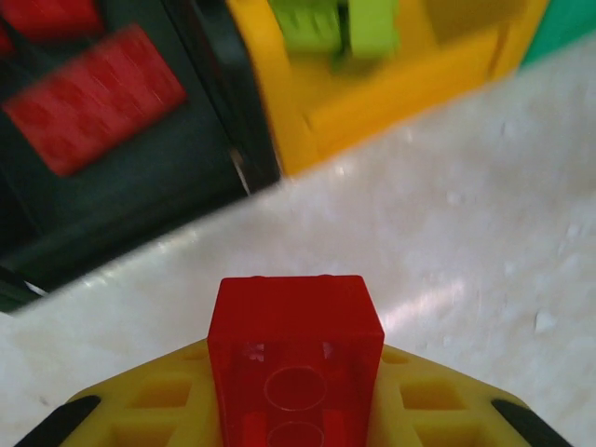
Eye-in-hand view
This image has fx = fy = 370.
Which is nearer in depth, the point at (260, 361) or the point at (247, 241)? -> point at (260, 361)
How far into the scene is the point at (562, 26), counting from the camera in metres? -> 0.156
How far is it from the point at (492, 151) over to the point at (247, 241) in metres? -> 0.146
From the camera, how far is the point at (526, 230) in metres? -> 0.212
